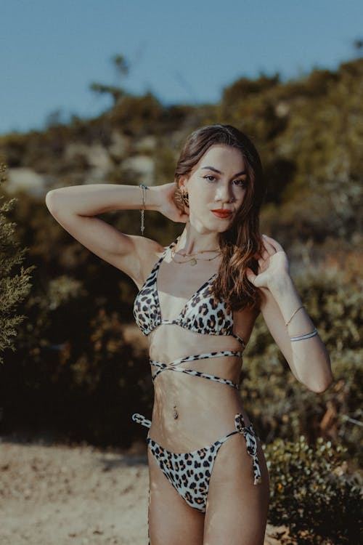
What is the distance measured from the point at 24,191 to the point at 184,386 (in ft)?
37.5

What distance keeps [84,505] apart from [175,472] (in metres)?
3.09

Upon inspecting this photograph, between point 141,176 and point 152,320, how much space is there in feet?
60.0

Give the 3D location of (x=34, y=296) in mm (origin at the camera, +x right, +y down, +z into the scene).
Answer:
(-1662, 267, 6984)

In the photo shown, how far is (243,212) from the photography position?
272cm

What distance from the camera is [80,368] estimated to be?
22.3 ft

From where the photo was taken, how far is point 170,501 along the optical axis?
8.66 ft

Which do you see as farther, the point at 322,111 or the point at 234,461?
the point at 322,111

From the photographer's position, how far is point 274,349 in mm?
6676

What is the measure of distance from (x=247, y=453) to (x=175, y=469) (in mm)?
322

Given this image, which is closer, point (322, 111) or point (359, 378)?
point (359, 378)

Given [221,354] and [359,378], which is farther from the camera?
[359,378]

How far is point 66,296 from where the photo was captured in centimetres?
754

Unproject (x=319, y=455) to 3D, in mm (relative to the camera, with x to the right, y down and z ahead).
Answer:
(940, 1253, 4223)

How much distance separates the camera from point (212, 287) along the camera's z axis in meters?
2.62

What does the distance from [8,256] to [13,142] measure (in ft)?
95.6

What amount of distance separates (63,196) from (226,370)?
1.12 meters

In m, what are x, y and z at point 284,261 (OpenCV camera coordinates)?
(0.43, -0.05, 2.56)

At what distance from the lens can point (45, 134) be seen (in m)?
31.1

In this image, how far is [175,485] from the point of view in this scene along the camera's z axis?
260 centimetres

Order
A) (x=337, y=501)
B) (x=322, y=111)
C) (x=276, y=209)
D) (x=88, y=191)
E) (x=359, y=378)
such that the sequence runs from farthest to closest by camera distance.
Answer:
(x=322, y=111)
(x=276, y=209)
(x=359, y=378)
(x=337, y=501)
(x=88, y=191)

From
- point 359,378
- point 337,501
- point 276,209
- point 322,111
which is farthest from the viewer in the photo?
point 322,111

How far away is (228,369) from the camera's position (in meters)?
2.57
